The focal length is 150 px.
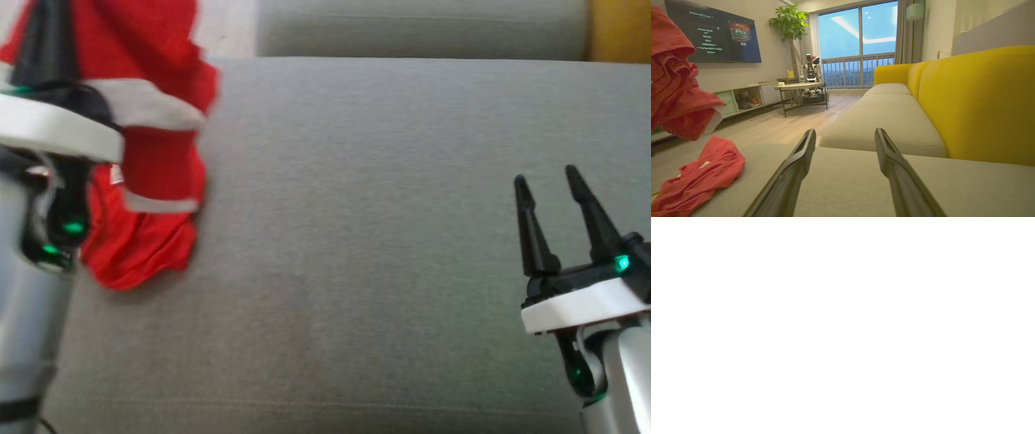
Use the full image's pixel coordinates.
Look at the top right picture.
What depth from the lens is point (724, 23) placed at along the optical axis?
7.068 feet

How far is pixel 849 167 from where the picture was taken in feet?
1.29

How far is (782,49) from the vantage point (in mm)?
3364

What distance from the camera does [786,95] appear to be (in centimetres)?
317.1

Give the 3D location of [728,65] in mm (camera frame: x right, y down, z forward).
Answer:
(-1829, -870, 2299)

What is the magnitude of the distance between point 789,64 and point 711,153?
3.61 meters

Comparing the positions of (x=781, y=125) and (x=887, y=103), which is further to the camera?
(x=781, y=125)

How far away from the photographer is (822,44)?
413.2cm

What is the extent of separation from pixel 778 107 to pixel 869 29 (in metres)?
2.89

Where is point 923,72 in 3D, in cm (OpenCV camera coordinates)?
(73.1, -43.2, 133.3)

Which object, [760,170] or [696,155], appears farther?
[696,155]

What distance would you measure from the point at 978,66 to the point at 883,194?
0.52m

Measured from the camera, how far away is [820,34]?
406.5 centimetres

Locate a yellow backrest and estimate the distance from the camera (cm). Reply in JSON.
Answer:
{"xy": [975, 99], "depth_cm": 46.6}

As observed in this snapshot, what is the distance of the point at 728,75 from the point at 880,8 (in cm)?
348.3

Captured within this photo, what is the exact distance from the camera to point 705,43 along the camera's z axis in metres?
1.94

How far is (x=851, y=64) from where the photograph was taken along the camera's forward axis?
4.01m
